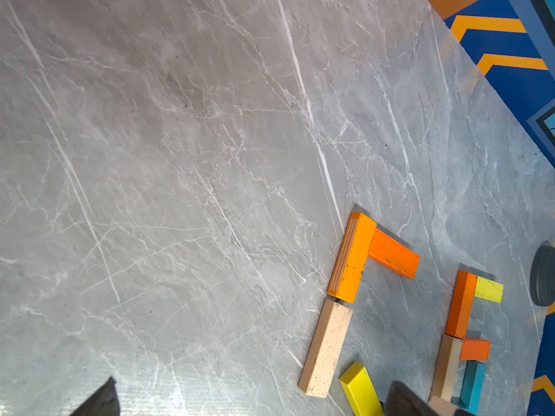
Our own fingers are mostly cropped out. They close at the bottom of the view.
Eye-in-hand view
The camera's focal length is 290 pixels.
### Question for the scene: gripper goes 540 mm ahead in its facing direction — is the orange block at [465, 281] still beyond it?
No.

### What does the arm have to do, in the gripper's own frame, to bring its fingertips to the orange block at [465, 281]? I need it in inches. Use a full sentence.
Using the gripper's own axes, the move from the fingertips to the orange block at [465, 281] is 12.0 in right, 5.9 in down and 11.0 in forward.

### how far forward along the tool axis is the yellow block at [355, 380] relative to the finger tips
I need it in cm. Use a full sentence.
Only counting the approach direction, the yellow block at [355, 380] is forward of the fingertip plane by 15.0 cm.

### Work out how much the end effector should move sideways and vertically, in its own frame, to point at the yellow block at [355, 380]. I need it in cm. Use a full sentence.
To center the yellow block at [355, 380] on the tool axis, the gripper moves 11.0 cm right and 18.3 cm down.

